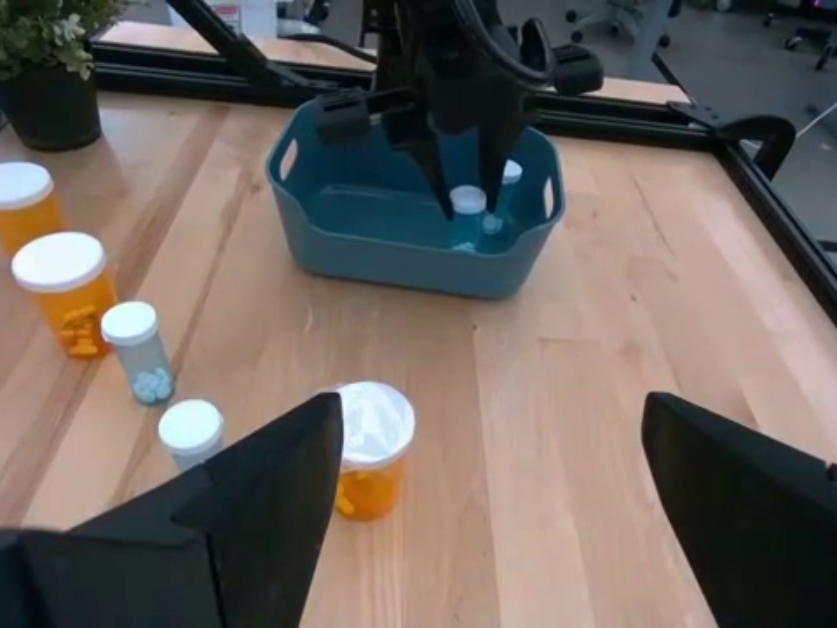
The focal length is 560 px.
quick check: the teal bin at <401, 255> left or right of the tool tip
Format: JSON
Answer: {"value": "left"}
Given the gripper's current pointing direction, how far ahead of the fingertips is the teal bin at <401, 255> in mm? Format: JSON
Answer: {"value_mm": 279}
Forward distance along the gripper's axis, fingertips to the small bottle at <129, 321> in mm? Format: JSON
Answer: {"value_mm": 174}
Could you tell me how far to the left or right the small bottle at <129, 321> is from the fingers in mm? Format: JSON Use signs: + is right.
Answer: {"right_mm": -170}
